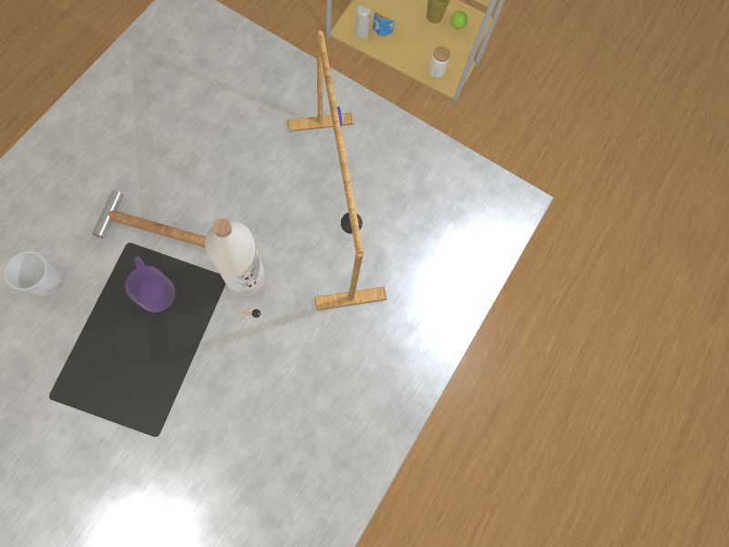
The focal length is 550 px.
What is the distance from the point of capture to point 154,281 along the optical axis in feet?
4.013

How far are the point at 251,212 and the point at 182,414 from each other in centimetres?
47.3

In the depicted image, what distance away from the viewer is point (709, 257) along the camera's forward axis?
6.675 feet

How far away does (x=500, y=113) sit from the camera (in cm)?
215.1

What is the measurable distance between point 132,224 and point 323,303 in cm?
46.8

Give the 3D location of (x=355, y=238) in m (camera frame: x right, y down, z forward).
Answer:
(-0.015, -0.060, 0.947)

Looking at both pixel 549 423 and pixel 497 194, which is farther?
pixel 549 423

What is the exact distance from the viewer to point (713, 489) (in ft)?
5.874

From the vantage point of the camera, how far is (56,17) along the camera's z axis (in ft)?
6.993

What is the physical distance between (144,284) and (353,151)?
22.87 inches

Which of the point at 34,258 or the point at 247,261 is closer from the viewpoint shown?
the point at 247,261

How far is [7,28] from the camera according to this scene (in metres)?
2.101

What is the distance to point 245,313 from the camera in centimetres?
122.0

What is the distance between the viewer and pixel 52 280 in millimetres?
1157

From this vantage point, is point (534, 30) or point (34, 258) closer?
point (34, 258)

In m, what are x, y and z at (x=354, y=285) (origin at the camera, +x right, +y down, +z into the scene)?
(-0.019, 0.025, 1.120)

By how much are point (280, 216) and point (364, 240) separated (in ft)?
0.680
